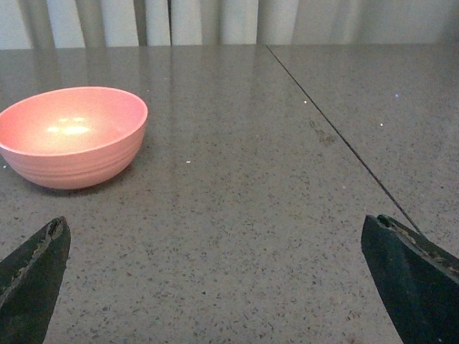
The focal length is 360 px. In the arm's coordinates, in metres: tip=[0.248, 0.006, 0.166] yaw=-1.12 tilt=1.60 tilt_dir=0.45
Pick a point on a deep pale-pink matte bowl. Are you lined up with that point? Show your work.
Deep pale-pink matte bowl: pixel (71, 138)
Spot straight below the gripper: below the image
Error right in the image ≈ -0.126 m
Error up in the image ≈ 0.271 m
Image right, in the arm's axes = (cos(yaw), sin(yaw)) = (cos(-1.12), sin(-1.12)) = (0.436, -0.900)
Image up, in the arm's axes = (-sin(yaw), cos(yaw)) = (0.900, 0.436)
Move = error right * image right + error up * image up = -0.126 * (0.436, -0.900) + 0.271 * (0.900, 0.436) = (0.189, 0.232) m
New position = tip + move = (0.248, 0.006) + (0.189, 0.232) = (0.437, 0.238) m
Distance to move = sqrt(0.189^2 + 0.232^2) = 0.299 m
Lined up (within 0.02 m)? 0.299 >= 0.02, so no
